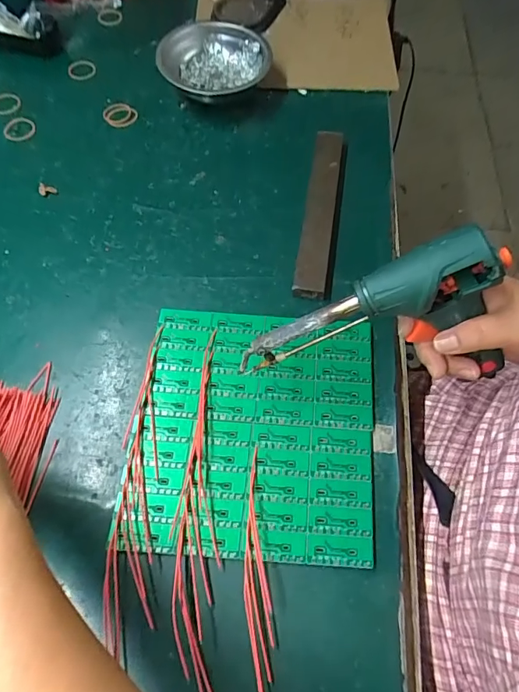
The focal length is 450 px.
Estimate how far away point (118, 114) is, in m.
0.516
